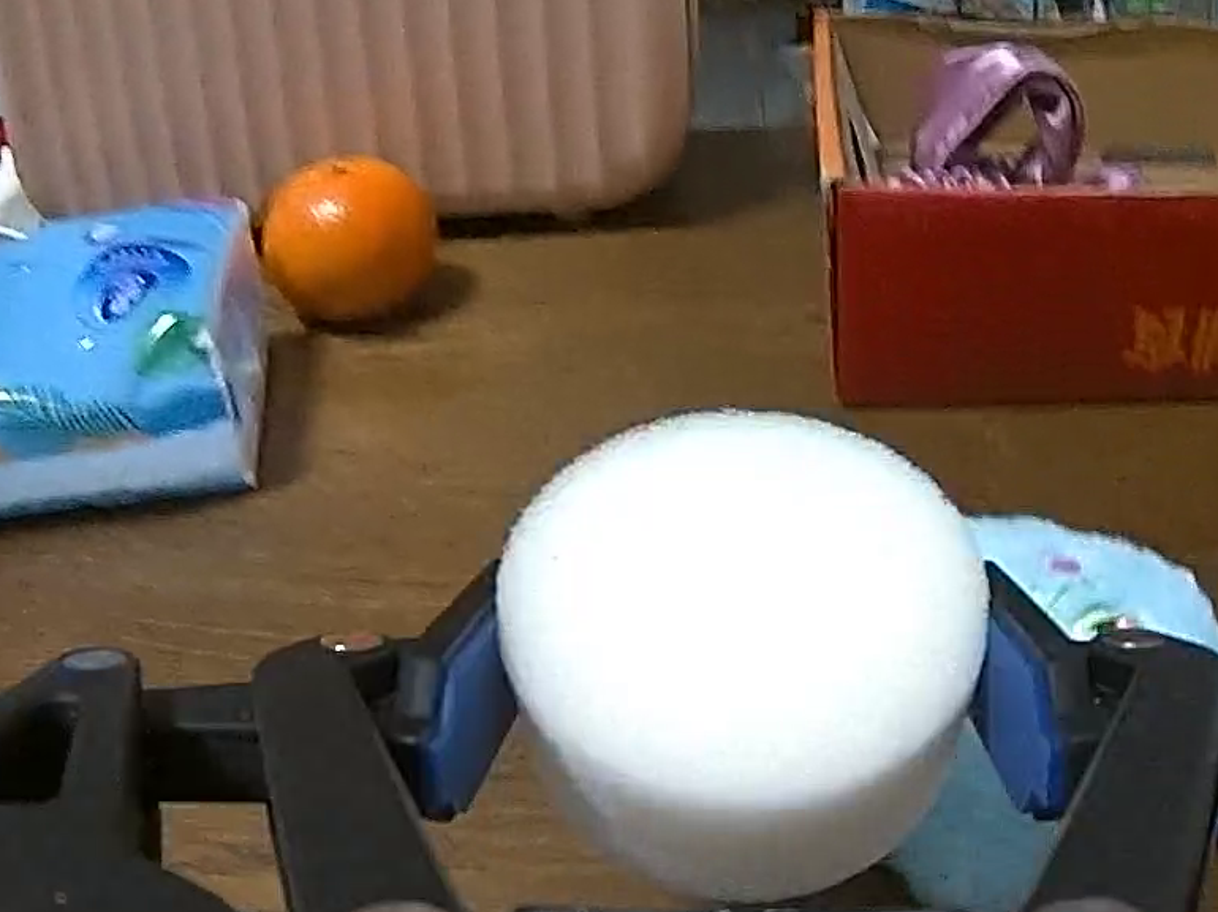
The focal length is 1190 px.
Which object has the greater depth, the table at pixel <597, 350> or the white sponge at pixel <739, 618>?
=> table
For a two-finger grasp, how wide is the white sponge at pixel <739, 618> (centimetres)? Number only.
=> 4.9
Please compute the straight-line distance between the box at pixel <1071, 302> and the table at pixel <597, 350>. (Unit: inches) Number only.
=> 6.1
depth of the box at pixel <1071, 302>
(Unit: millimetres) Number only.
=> 330
